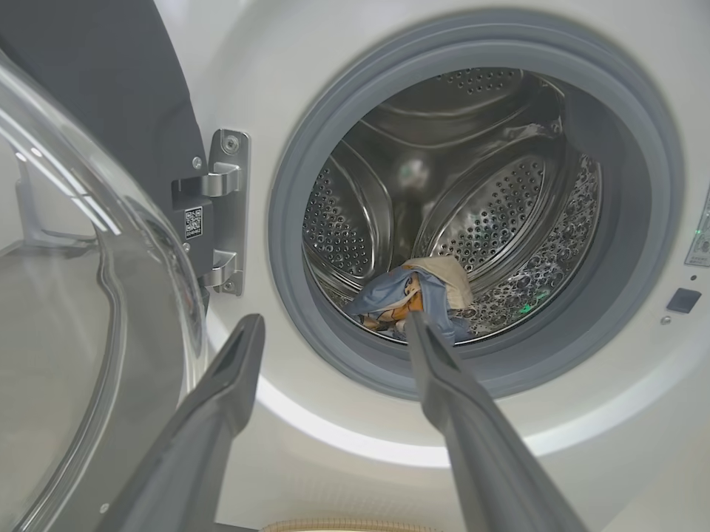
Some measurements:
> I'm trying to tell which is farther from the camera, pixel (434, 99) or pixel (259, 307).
Pixel (434, 99).
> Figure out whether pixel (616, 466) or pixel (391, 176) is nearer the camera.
Pixel (616, 466).
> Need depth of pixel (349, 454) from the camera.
About 13.7 inches.
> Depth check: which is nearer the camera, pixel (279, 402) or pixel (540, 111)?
Pixel (279, 402).
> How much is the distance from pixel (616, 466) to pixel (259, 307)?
About 13.6 inches.
